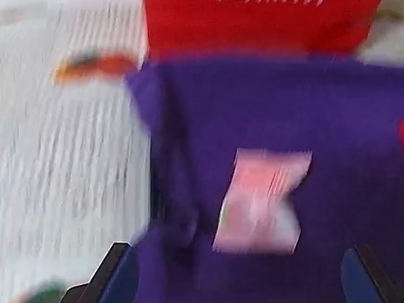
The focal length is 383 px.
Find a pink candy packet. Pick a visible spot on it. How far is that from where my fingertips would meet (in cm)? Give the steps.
Where the fingertips would meet: pixel (239, 251), depth: about 13.1 cm
Pink candy packet: pixel (263, 203), depth: about 24.1 cm
Ahead = object depth - fingertip depth = 24.1 - 13.1 = 11.0 cm
Right of the fingertips: about 1.5 cm
Down from the fingertips: about -0.2 cm
Total distance = sqrt(ahead^2 + right^2 + down^2) = sqrt(11.0^2 + 1.5^2 + (-0.2)^2) = 11.1 cm
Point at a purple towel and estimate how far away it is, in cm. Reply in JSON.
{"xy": [341, 106], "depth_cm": 33.3}
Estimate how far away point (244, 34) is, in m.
0.348
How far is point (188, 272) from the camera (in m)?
0.221
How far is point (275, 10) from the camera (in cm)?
32.7
